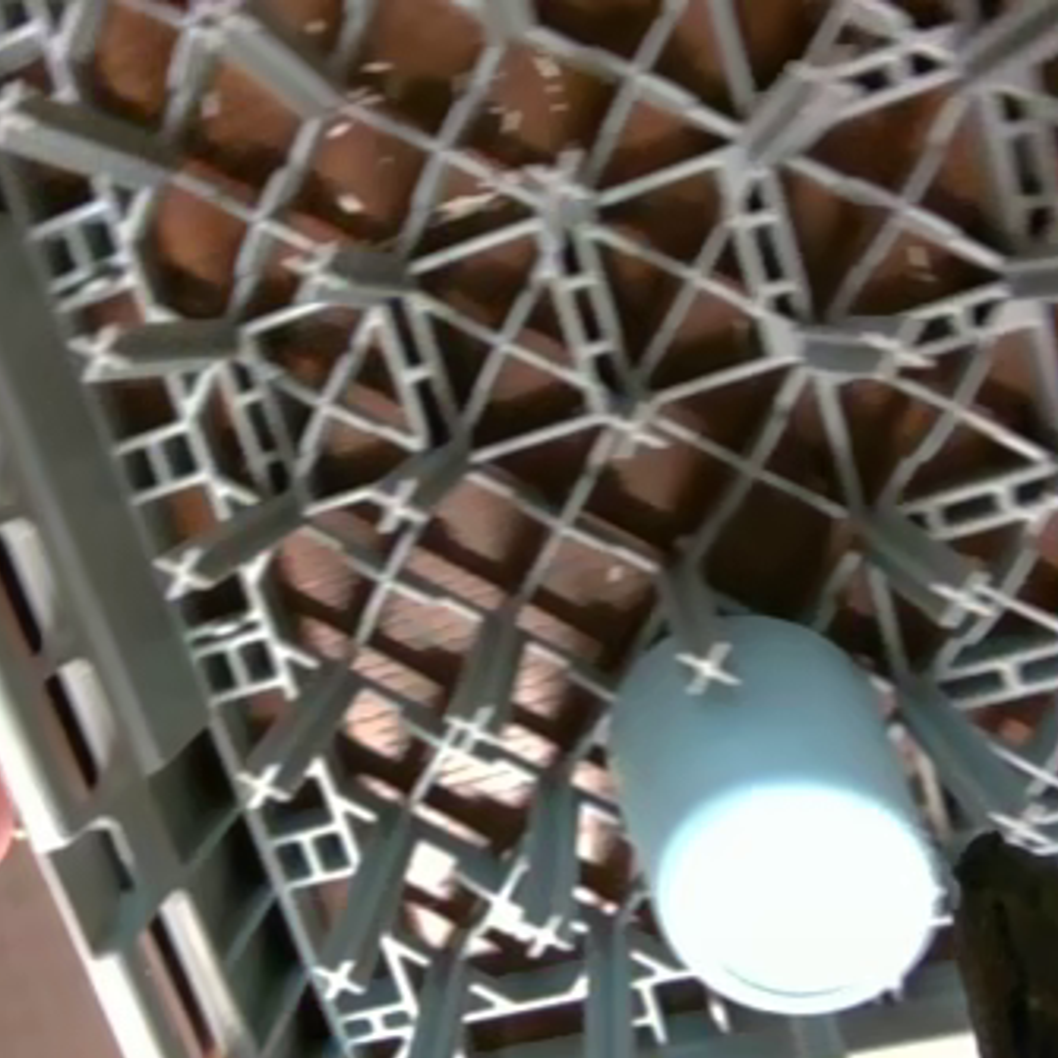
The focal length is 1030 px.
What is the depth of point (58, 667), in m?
0.263
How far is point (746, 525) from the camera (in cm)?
29.3
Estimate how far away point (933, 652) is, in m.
0.288
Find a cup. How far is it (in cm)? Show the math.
Location: (781, 847)
Edge pixels: (645, 864), (900, 772)
Apparent size = √((900 - 645)² + (864 - 772)²) = 271 px
Actual size ≈ 5.7 cm
Depth = focal length · actual size / apparent size = 1030 · 5.7 / 271 = 21.7 cm
